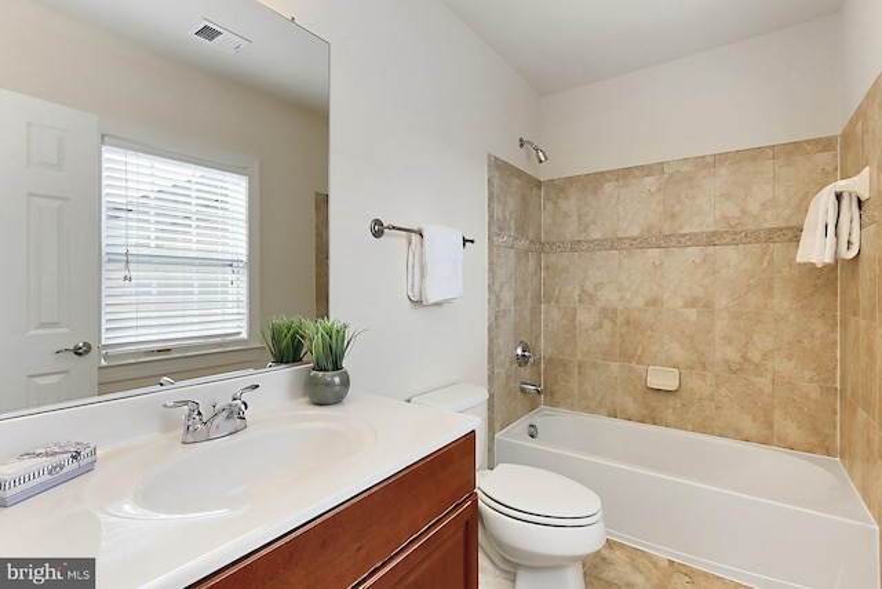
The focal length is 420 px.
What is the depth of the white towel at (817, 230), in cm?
171.9
